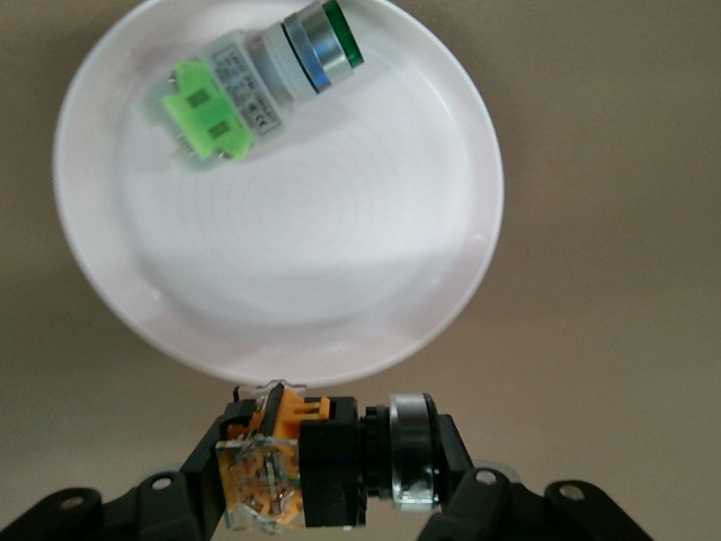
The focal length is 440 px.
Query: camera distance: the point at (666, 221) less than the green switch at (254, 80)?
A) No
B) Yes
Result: A
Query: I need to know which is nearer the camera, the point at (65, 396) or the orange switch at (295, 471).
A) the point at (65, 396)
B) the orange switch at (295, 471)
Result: B
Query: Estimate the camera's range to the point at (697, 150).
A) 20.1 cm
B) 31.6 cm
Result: A
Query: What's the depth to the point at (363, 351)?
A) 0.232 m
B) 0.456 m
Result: A
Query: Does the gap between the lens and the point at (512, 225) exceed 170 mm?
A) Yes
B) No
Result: A
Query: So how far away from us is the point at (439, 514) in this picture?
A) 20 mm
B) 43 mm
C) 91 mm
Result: C
